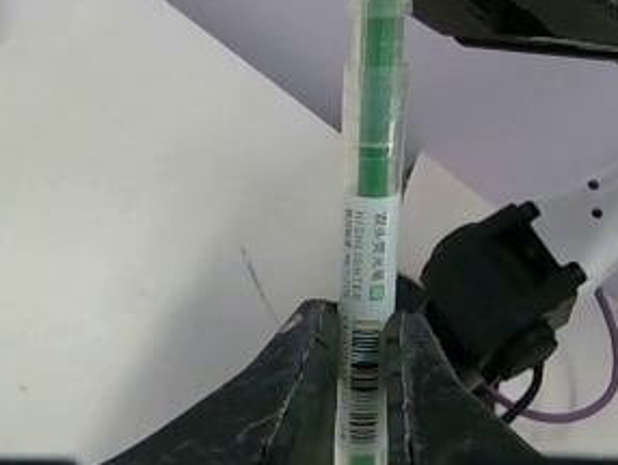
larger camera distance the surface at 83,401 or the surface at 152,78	The surface at 152,78
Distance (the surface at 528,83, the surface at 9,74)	42.0 cm
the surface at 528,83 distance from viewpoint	73.4 cm
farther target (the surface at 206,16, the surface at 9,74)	The surface at 206,16
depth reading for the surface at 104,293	49.2 cm
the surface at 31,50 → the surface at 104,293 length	20.4 cm
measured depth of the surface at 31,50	59.8 cm
